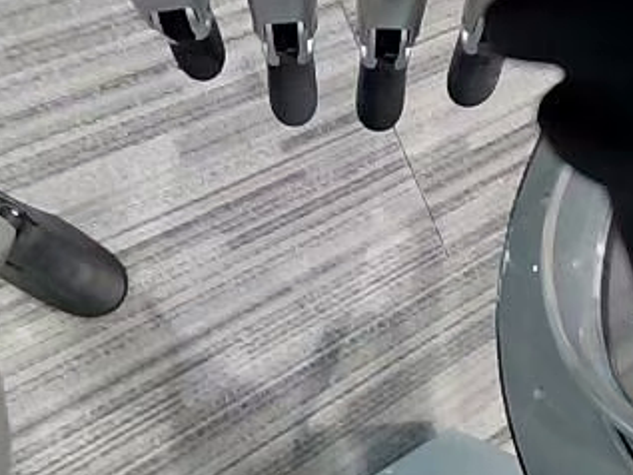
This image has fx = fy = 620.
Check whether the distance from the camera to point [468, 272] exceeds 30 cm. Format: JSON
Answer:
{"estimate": true}
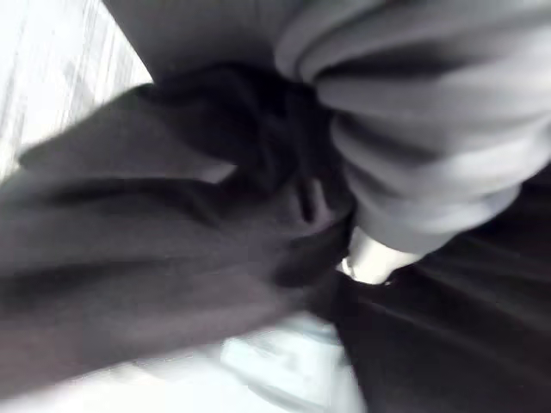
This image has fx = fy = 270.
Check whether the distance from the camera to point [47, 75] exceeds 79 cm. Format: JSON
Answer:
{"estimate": false}
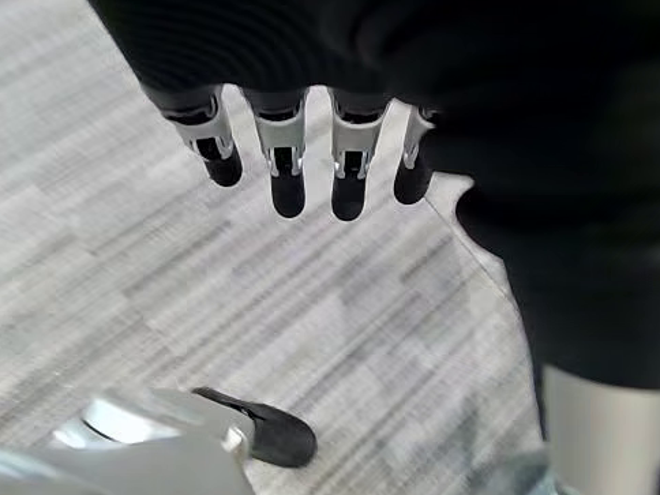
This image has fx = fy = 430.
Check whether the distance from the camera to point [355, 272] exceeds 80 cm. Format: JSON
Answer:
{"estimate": false}
